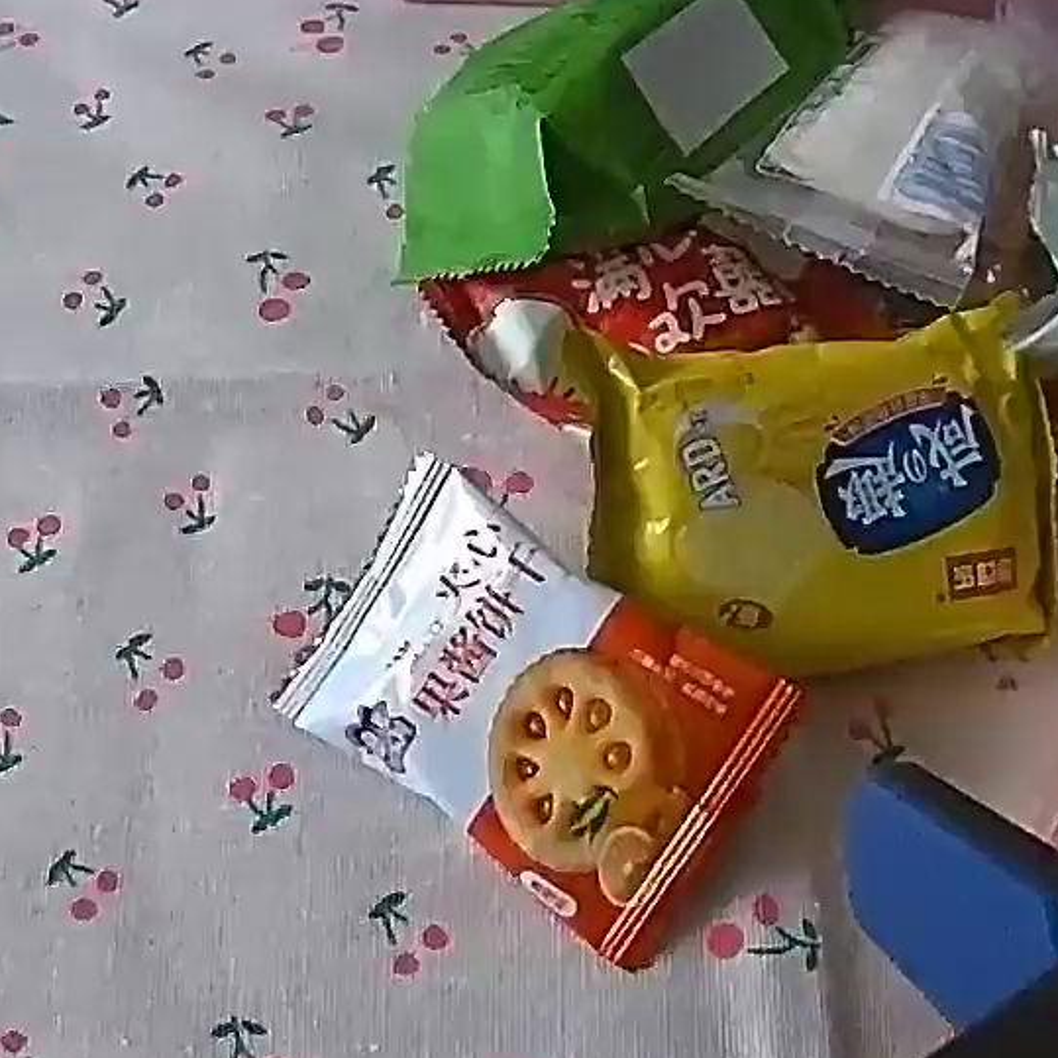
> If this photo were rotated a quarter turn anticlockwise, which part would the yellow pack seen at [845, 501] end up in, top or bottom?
top
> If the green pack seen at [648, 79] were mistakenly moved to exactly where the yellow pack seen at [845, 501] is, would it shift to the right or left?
right
